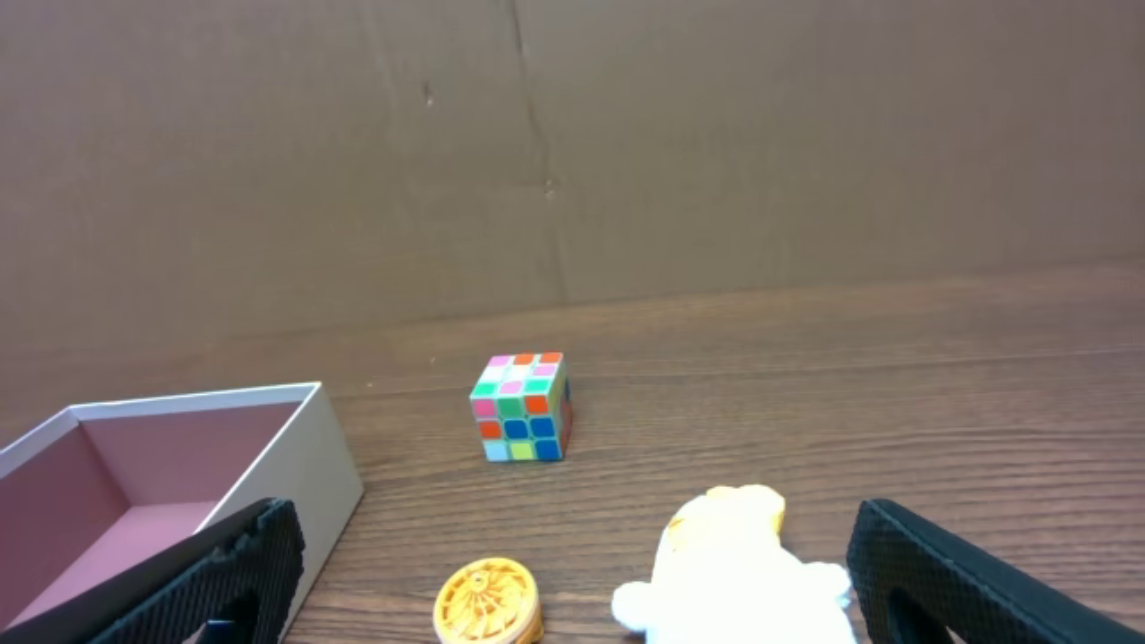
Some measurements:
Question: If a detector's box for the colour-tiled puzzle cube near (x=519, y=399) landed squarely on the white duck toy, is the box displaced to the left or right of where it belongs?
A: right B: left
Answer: A

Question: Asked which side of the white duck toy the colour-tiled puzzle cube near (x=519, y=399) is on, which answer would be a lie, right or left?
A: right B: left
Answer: A

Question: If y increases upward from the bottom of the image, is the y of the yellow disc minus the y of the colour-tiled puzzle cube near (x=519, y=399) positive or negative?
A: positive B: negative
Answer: B

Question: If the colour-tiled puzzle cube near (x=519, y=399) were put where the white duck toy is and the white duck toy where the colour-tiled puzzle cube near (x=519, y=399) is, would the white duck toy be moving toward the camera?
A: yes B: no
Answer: B

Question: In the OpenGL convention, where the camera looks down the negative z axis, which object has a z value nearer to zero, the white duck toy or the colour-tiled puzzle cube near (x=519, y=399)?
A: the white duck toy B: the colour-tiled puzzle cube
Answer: A

